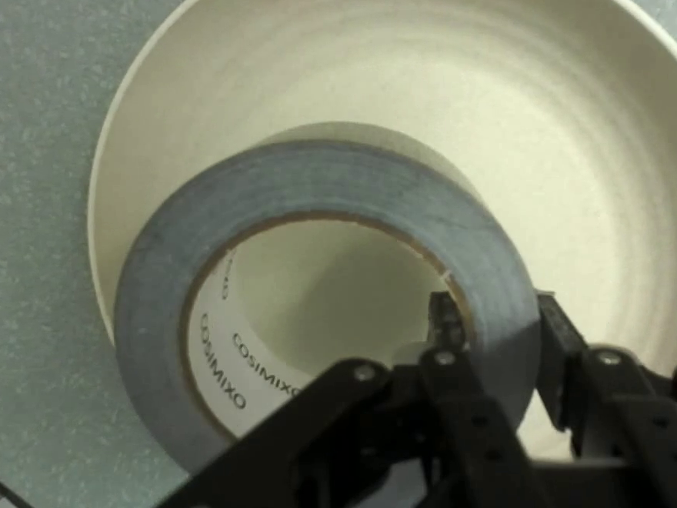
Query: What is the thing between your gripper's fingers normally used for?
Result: It is used for sticking, sealing or patching things together.
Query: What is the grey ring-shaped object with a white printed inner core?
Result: A roll of tape
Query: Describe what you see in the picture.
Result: A black gripper is holding a roll of grey tape over a round cream dish on a speckled grey-green surface.
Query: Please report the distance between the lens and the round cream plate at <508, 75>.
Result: 20.2 cm
